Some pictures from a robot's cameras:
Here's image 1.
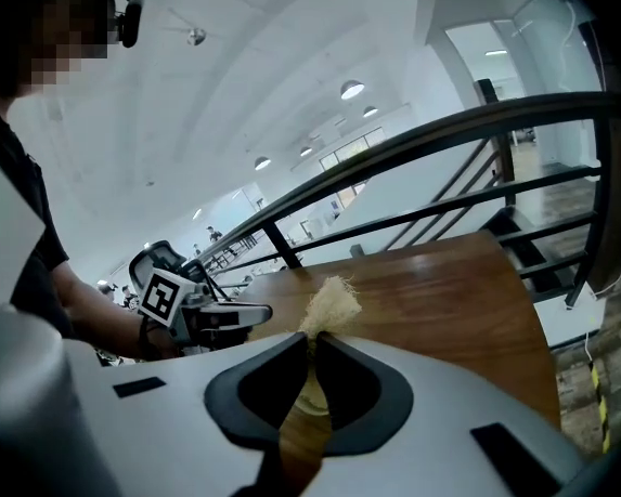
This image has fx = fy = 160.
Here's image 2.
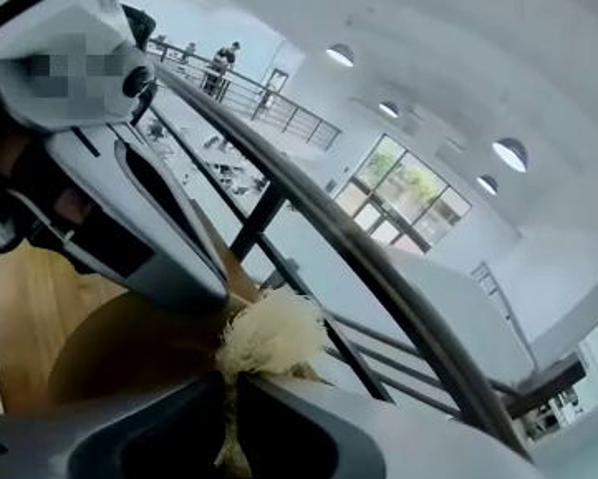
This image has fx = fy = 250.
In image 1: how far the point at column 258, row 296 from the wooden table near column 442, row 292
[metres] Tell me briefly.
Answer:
0.677 m
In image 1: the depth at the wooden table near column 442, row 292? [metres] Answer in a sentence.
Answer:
It's 0.264 m away.
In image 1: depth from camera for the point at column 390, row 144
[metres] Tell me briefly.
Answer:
Roughly 0.369 m.
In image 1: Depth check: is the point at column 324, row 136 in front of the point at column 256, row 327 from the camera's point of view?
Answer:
No.
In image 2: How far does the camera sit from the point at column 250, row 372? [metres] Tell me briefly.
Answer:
0.098 m, roughly.
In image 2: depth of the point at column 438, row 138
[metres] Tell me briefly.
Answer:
5.984 m or so.
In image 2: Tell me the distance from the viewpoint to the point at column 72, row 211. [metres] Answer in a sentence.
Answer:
It's about 0.067 m away.
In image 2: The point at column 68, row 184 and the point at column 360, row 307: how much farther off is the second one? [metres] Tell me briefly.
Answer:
Looks like 2.133 m.
